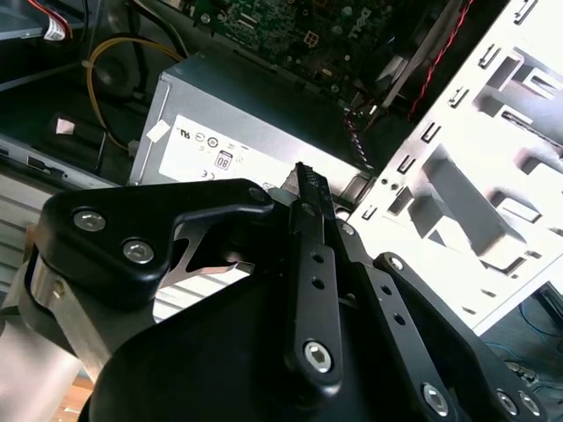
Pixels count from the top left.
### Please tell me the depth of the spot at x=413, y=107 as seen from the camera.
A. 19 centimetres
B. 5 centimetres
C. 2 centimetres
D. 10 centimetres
A.

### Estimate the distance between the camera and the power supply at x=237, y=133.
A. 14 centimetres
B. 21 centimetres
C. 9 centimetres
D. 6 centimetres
B.

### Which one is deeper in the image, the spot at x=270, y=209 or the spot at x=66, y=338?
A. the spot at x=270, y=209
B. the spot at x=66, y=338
A.

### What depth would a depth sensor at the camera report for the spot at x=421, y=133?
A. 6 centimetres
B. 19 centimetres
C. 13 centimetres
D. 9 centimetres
B.

